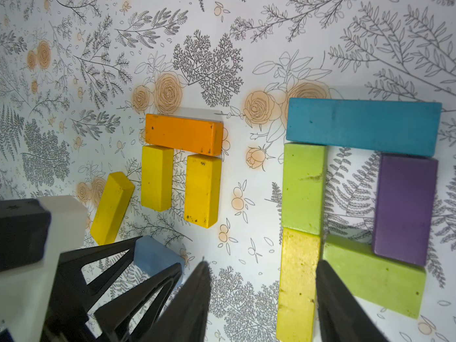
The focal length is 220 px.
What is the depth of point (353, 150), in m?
0.156
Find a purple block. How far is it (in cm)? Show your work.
Pixel: (407, 175)
Edge pixels: (396, 259), (410, 156)
Size in the image = √((410 - 396)² + (259 - 156)²) = 104 px
True size ≈ 6.0 cm
Distance from the camera = focal length · true size / size in the image = 220 · 6.0 / 104 = 12.7 cm
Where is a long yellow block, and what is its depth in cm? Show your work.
Pixel: (118, 189)
Edge pixels: (99, 204), (125, 213)
Size in the image = √((125 - 99)² + (213 - 204)²) = 28 px
True size ≈ 3.4 cm
Distance from the camera = focal length · true size / size in the image = 220 · 3.4 / 28 = 26.7 cm
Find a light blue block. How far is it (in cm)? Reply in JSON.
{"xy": [381, 126], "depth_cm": 13.5}
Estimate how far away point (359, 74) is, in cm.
15.1
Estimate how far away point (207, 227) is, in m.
0.201
